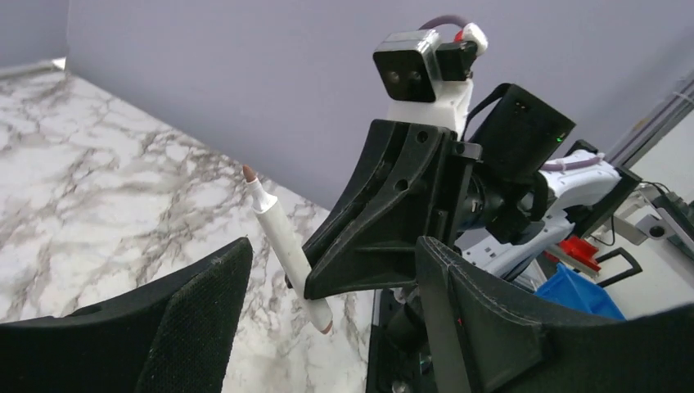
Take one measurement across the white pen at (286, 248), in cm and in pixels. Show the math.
True size ≈ 1.2 cm
Edges: (276, 254), (299, 242)
Size in the image = √((299 - 276)² + (254 - 242)²) = 26 px
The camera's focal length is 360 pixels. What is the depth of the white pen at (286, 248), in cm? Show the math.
Distance = focal length × true size / size in the image = 360 × 1.2 / 26 = 16.6 cm
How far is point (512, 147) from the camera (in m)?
0.27
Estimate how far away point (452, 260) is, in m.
0.11
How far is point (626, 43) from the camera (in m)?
0.59
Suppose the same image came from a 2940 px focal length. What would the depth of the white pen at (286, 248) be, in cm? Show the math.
Distance = focal length × true size / size in the image = 2940 × 1.2 / 26 = 135.7 cm
